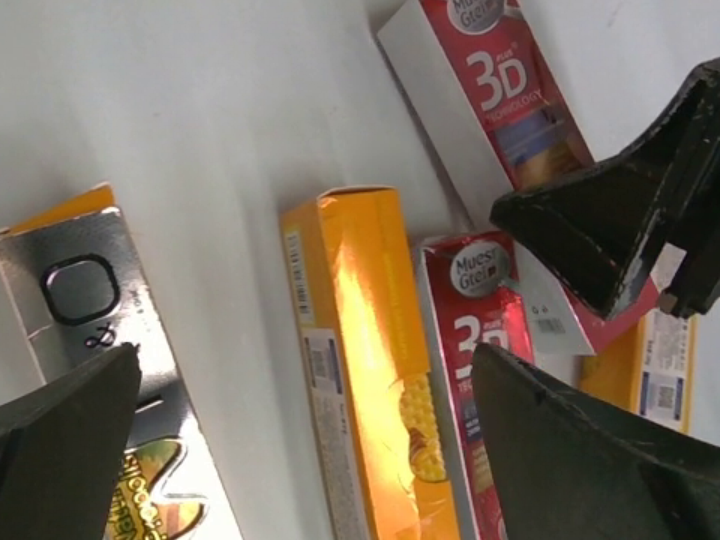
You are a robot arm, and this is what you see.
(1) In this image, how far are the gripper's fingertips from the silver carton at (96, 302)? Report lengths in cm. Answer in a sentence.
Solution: From the fingertips, the distance to the silver carton at (96, 302) comes to 10.1 cm.
